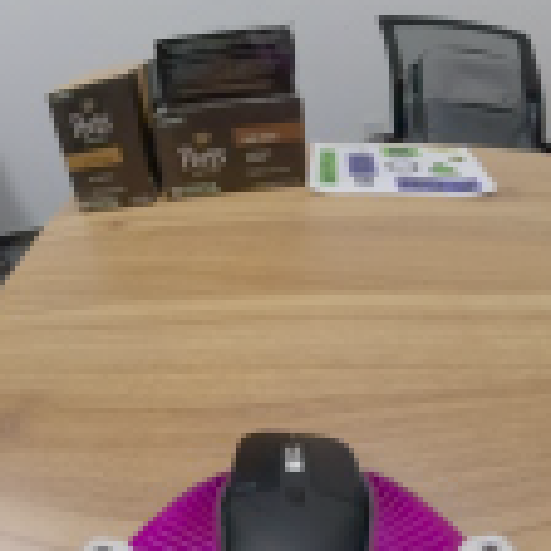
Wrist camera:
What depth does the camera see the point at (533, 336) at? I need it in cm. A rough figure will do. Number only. 25
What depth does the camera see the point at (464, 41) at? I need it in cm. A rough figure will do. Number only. 88
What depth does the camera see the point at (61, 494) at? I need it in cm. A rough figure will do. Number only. 20
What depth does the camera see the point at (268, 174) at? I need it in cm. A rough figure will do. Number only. 43
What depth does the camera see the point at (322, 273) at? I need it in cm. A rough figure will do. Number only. 33
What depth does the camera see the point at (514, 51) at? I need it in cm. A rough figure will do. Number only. 87
